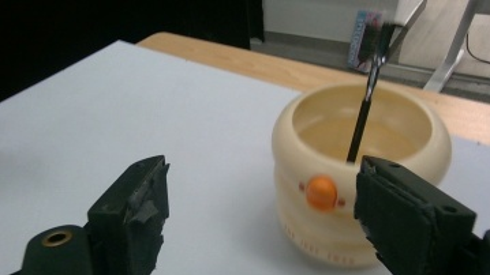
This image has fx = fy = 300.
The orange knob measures 0.6 inches across.
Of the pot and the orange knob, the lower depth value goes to the orange knob.
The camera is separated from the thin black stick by 8.0 inches.
